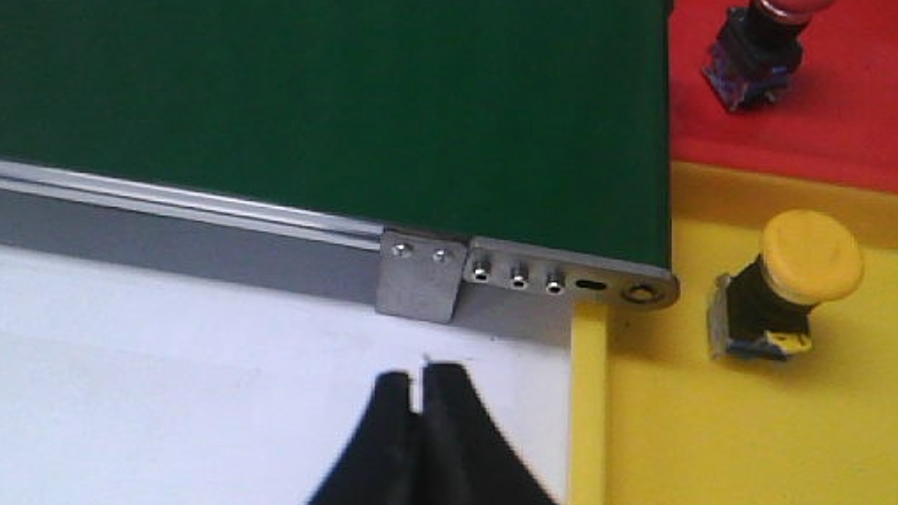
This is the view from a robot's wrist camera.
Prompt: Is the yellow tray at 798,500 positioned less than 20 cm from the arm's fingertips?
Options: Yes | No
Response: No

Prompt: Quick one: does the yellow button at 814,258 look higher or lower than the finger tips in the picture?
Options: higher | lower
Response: higher

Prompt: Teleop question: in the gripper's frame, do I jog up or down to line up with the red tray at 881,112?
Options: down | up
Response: down

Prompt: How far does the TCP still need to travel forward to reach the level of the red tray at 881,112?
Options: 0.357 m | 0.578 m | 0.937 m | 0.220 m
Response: 0.357 m

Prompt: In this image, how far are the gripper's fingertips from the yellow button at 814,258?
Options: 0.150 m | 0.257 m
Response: 0.257 m

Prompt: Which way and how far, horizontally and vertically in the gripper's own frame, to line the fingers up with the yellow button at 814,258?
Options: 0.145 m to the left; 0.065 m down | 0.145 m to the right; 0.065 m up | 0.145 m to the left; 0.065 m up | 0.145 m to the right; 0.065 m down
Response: 0.145 m to the right; 0.065 m down

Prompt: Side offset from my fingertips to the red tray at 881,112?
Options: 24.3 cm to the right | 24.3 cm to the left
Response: 24.3 cm to the right

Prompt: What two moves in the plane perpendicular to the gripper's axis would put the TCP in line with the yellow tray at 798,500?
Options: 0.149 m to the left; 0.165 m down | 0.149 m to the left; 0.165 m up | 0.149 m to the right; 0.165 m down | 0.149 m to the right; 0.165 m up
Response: 0.149 m to the right; 0.165 m down

